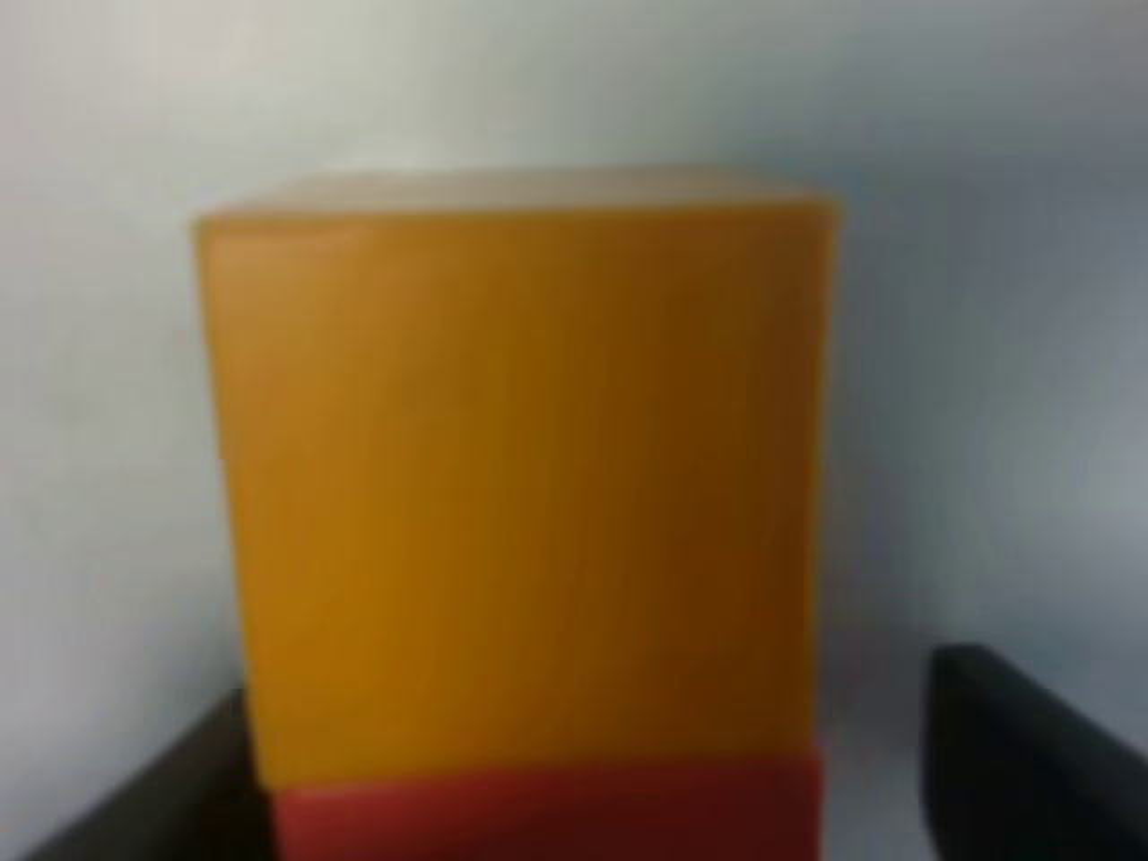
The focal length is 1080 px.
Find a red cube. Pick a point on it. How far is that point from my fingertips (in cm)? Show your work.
Where the fingertips would meet: pixel (612, 714), depth ≈ 12.0 cm
Red cube: pixel (546, 806), depth ≈ 8.1 cm
Ahead = object depth − fingertip depth = 8.1 − 12.0 = -3.9 cm
Right of the fingertips ≈ -0.6 cm
Down from the fingertips ≈ -0.3 cm
Distance = √(ahead² + right² + down²) = √((-3.9)² + (-0.6)² + (-0.3)²) = 4.0 cm
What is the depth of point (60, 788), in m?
0.09
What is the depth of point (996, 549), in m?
0.12
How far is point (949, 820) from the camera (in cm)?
11.6
